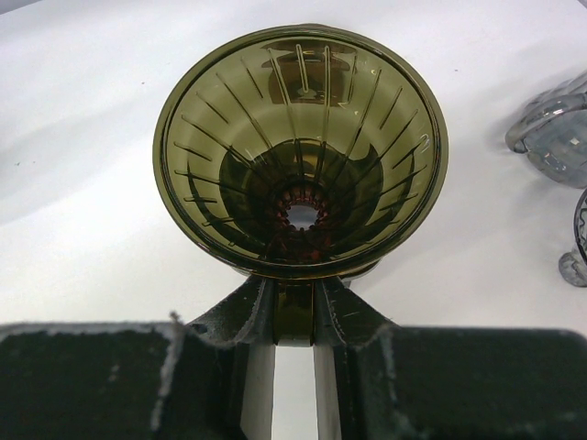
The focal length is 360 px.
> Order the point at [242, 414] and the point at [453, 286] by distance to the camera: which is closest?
the point at [242, 414]
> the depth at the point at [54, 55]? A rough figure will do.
42 centimeters
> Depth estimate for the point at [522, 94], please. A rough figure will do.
38 centimeters
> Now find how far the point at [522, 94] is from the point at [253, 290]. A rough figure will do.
40 centimeters
